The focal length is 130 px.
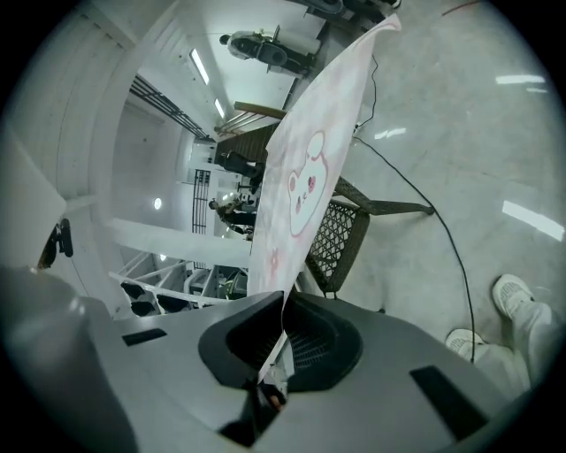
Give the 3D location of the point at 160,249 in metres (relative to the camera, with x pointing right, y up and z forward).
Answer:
(-1.244, -0.229, 1.061)

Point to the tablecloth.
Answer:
[305,187]

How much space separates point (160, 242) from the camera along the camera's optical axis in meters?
1.078

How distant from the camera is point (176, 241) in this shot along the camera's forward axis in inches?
44.99

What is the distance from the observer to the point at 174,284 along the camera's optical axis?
113.4cm

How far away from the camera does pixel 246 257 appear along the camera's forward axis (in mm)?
1314

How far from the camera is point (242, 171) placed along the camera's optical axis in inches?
78.89

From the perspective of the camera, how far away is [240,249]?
1.335m

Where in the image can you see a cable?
(442, 222)

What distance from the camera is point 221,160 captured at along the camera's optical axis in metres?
1.911

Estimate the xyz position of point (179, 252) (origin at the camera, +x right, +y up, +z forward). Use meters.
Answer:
(-1.027, -0.260, 1.121)

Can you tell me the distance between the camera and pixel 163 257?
3.559 ft
